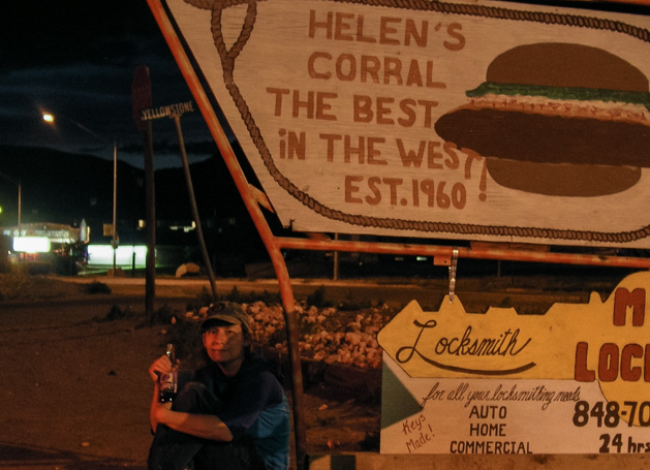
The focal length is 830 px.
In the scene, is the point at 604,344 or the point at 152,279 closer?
the point at 604,344

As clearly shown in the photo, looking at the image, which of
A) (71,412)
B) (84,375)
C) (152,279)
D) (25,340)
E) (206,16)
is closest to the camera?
(206,16)

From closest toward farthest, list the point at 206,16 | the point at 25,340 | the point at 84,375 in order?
1. the point at 206,16
2. the point at 84,375
3. the point at 25,340

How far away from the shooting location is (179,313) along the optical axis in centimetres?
1650

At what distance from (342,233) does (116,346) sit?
9.25 metres

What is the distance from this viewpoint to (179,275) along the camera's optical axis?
46.7m

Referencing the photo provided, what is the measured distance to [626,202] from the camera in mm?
5590

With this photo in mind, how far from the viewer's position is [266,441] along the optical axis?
4854 mm

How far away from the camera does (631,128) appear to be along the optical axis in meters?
5.62

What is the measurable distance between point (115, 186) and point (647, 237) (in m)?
41.6

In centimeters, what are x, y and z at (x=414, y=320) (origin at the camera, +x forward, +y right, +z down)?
(532, 58, 56)

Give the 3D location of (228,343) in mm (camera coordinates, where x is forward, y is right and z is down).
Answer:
(4908, -565, 642)

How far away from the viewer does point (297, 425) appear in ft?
17.3

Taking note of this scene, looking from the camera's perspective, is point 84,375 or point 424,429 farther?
point 84,375

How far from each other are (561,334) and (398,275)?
122ft

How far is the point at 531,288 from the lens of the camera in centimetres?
2787

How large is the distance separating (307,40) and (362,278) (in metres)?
33.4

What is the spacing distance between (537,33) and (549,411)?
2541 millimetres

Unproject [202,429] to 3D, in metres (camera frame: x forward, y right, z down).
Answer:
(4.55, -0.67, 1.07)

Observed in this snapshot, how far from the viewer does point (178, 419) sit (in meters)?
4.53

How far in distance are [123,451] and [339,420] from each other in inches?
90.0

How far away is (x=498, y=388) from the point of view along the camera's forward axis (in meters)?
5.34
